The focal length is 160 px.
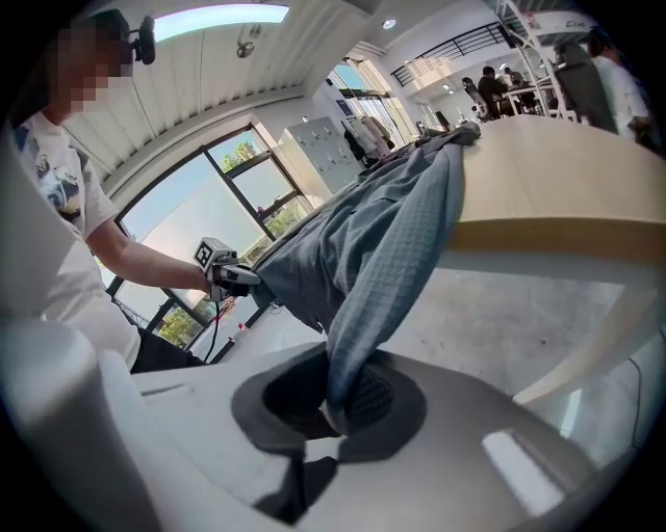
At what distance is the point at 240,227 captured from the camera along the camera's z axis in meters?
2.185

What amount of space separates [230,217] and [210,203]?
381 millimetres

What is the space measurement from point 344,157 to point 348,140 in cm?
83.5

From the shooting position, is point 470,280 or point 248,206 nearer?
point 470,280

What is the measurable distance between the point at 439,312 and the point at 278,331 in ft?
4.841

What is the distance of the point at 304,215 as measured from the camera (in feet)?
9.272

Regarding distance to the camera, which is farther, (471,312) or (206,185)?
(206,185)

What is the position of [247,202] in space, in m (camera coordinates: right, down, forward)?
(-1.347, -0.986, 2.127)

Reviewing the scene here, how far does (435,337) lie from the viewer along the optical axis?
2.234 ft

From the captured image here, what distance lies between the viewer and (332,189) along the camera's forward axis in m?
2.181

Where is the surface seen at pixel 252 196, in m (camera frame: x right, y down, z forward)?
(-1.320, -1.110, 2.219)

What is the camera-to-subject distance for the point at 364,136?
2586 millimetres

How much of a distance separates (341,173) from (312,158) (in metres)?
0.519

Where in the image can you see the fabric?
[364,322]

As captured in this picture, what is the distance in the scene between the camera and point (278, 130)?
6.628 feet

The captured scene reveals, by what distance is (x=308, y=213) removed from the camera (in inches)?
112.06

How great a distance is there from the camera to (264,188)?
2.318 meters
